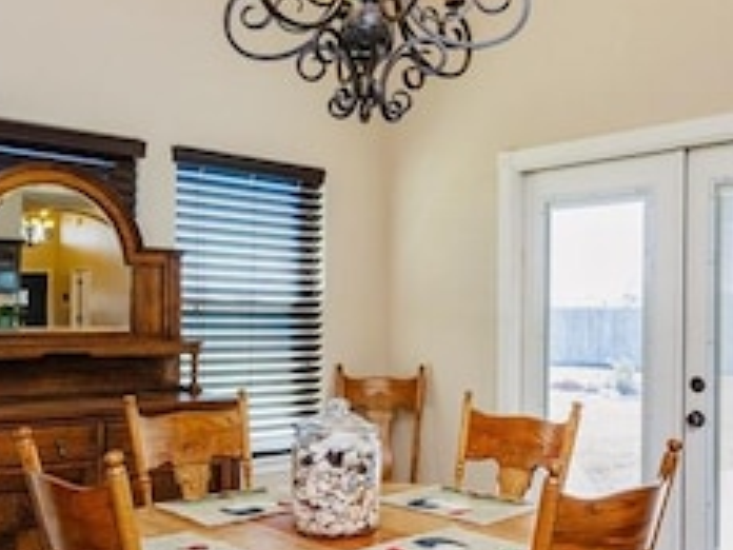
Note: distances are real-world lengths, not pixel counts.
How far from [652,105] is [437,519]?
212cm

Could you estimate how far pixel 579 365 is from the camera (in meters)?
3.97

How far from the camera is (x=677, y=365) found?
141 inches

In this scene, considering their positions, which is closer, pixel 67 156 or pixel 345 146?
pixel 67 156

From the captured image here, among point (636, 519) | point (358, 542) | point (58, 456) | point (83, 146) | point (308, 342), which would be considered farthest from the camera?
point (308, 342)

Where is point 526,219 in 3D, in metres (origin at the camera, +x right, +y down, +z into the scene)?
(0.77, -0.26, 4.20)

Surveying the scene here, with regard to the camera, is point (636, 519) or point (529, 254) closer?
point (636, 519)

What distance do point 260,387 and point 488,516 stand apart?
2.02 meters

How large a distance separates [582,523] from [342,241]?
311cm

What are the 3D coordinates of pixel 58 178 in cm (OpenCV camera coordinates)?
(-120, -37, 336)

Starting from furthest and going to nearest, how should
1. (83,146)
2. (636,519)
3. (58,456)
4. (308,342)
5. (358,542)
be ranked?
(308,342) > (83,146) > (58,456) > (358,542) > (636,519)

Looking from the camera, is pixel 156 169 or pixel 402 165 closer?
pixel 156 169

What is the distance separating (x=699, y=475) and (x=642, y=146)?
1377 mm

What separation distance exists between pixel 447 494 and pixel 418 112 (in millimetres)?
2530

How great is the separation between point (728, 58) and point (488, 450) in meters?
1.81

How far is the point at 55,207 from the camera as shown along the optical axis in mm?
3391

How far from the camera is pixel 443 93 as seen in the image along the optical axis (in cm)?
458

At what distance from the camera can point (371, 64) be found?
2.32m

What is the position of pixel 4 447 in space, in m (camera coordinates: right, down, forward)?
(-1.23, 0.59, 2.89)

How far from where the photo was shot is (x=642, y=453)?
369 cm

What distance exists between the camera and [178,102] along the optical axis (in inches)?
157

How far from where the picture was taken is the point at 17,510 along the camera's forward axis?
9.61 feet

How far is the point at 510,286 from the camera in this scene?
4178 millimetres
